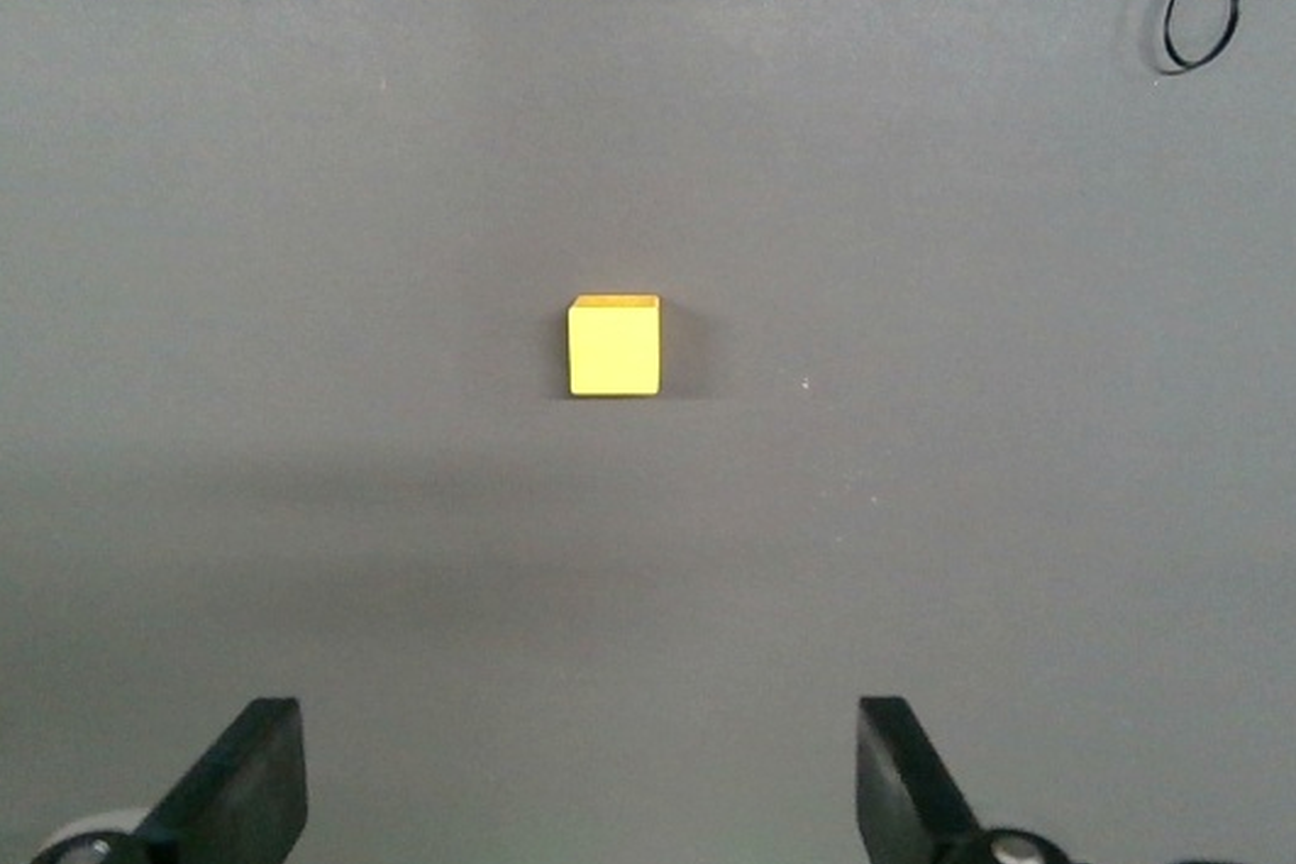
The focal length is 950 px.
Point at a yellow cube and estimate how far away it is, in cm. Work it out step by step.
Location: (613, 330)
Opposite edges: (615, 296), (615, 394)
Apparent span = 394 − 296 = 98 px
Real span ≈ 5.5 cm
Depth = focal length × real span / apparent span = 950 × 5.5 / 98 = 53.3 cm
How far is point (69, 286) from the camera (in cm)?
58.8
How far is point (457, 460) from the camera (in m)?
0.603
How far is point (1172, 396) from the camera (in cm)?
57.1
